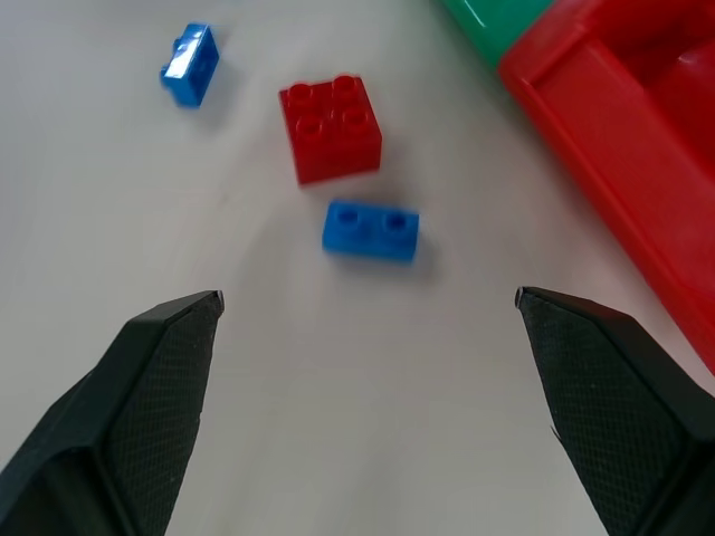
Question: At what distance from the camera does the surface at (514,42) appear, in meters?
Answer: ~0.144 m

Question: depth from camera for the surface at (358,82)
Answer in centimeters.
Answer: ~16.7 cm

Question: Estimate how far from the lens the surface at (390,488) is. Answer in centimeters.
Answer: ~12.4 cm

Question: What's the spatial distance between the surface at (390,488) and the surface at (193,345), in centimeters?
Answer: ~7.4 cm

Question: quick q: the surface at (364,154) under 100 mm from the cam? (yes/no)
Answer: No

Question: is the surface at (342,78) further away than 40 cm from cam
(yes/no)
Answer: No

